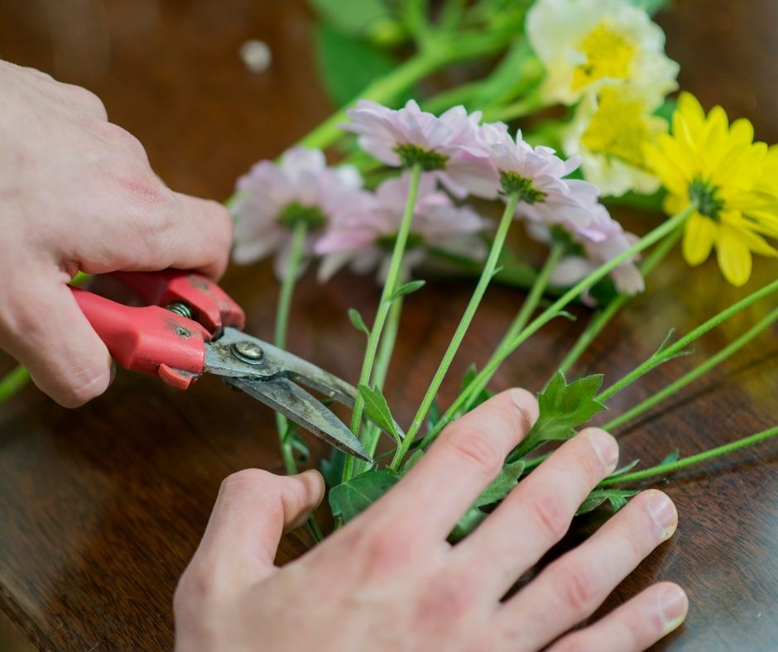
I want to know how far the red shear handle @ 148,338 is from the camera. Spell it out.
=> Fifty-three centimetres.
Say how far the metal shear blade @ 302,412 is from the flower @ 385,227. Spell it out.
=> Twelve centimetres.
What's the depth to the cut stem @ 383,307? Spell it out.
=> Fifty-five centimetres.
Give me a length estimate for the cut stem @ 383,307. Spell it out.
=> Thirteen centimetres.
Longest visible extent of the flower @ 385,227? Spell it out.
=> Eight centimetres.
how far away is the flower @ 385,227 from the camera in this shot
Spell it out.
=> Sixty-three centimetres.
